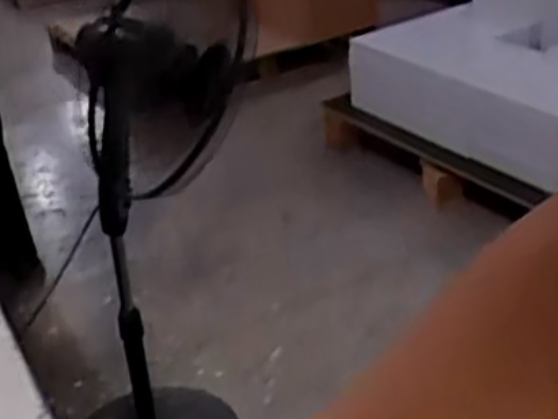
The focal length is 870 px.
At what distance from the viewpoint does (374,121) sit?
2.88 meters

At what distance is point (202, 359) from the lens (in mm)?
2065

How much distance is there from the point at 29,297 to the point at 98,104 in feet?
4.07

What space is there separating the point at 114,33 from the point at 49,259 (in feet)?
4.88

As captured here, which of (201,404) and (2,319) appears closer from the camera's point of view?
(2,319)

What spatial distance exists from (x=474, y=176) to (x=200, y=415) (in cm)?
118.9

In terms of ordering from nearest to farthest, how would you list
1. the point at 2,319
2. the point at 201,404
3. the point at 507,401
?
the point at 507,401
the point at 2,319
the point at 201,404

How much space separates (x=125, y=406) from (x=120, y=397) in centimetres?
4.6

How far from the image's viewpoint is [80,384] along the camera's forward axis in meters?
2.09

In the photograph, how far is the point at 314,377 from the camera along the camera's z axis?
6.600ft

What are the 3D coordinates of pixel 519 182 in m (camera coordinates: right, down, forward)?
(0.754, -0.083, 2.689)

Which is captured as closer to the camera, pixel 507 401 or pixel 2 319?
pixel 507 401

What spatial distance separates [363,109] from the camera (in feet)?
9.64

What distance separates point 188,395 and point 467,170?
45.11 inches

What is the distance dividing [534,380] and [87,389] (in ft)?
6.43

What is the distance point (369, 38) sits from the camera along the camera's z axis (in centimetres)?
290.9

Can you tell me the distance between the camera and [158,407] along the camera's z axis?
189.2cm

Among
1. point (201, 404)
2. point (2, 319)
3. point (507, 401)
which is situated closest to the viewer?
point (507, 401)

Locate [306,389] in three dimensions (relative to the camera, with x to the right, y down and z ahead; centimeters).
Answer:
(6.2, 40.7, 198.8)

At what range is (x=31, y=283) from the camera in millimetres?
2580

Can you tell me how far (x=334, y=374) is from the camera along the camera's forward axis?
203.4 cm

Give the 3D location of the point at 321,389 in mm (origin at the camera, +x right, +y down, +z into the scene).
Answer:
(97, 413, 2011)
